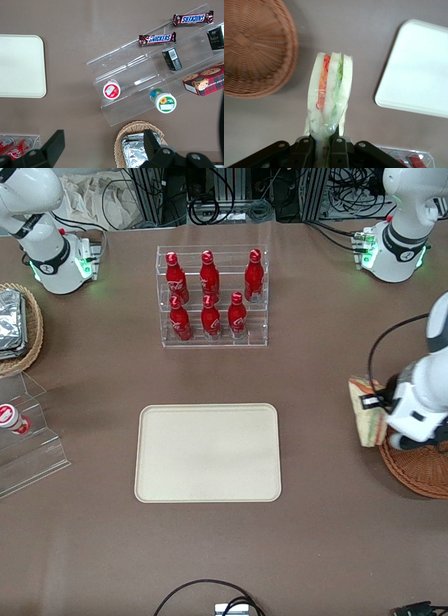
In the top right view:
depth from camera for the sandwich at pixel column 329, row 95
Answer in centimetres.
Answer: around 12.8 centimetres
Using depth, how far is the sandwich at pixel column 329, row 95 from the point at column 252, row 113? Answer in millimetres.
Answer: around 428 millimetres
